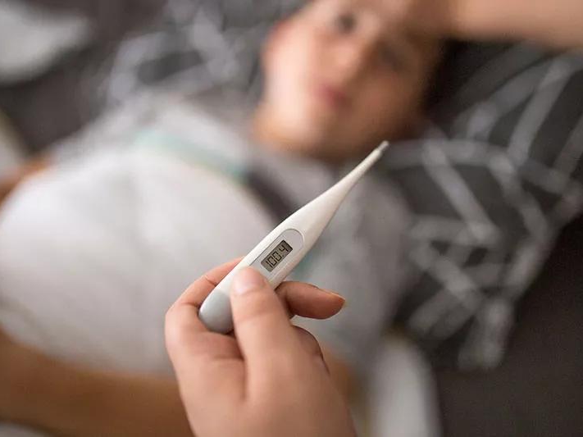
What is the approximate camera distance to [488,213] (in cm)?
68

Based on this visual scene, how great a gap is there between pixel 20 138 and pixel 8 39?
0.44 ft

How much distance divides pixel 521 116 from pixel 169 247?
0.38 m

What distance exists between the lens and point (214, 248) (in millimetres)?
570

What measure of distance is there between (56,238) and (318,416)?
16.5 inches

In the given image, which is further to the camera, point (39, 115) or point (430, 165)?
point (39, 115)

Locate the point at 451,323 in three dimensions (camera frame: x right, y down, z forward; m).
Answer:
(0.17, 0.11, 0.69)

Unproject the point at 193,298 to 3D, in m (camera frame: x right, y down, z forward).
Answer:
(-0.04, 0.04, 0.29)

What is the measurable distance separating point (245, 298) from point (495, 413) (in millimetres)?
372

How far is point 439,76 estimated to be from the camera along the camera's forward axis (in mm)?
707

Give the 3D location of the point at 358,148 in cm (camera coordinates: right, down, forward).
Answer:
(6, -6, 55)

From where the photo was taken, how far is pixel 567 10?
0.37m

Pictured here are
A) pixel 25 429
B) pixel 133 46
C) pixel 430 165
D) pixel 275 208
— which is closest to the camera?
pixel 25 429

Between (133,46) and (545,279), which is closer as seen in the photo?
(545,279)

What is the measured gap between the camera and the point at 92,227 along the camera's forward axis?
62 centimetres

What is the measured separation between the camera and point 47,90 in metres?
0.90

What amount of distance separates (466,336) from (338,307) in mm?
411

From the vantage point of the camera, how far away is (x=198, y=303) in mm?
292

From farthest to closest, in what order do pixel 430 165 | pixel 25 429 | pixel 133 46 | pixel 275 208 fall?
pixel 133 46 > pixel 430 165 > pixel 275 208 > pixel 25 429

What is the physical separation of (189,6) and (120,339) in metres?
0.50

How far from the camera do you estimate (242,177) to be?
72 cm

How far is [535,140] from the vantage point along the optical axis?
2.17ft

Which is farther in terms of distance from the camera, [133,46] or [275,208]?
[133,46]
